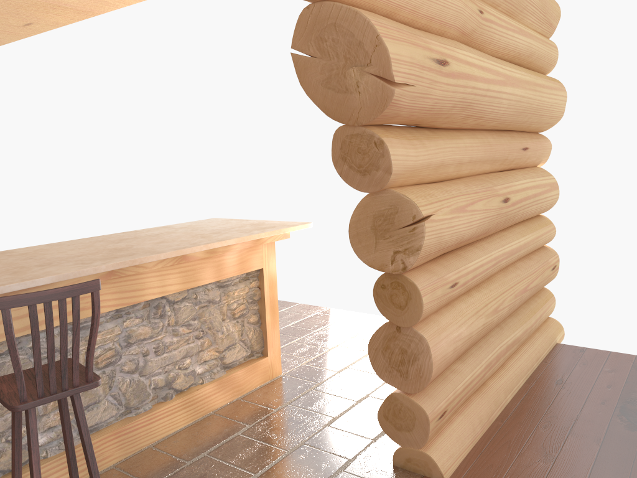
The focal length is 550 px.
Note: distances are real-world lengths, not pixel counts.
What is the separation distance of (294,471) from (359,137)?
1.95m

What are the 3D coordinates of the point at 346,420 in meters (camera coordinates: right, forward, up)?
(0.20, 3.81, -1.25)

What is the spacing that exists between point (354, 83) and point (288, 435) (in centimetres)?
232

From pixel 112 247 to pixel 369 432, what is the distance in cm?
212

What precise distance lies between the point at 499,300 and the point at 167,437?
8.05 feet

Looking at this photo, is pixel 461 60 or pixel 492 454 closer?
pixel 461 60

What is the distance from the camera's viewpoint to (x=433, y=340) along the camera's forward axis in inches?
120

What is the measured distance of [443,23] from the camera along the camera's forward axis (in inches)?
123

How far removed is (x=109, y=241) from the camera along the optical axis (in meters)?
4.01

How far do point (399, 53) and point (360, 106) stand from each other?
30 cm

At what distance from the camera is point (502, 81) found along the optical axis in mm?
3574

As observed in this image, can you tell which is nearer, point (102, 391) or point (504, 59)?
point (102, 391)

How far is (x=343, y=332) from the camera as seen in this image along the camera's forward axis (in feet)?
18.7

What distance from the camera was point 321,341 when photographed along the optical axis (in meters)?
5.45

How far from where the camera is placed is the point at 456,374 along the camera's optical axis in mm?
3455

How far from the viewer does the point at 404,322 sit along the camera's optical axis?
2.99 m

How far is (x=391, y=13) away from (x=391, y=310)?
1.53 metres

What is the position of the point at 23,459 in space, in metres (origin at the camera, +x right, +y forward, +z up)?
(-1.58, 2.96, -1.18)

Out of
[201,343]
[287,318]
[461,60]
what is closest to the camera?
[461,60]

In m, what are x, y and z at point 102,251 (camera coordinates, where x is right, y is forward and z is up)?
(-1.40, 3.56, -0.08)

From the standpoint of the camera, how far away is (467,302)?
354 centimetres

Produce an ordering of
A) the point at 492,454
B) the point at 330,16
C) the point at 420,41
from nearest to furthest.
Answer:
the point at 330,16 < the point at 420,41 < the point at 492,454

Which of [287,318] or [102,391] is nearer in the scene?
[102,391]
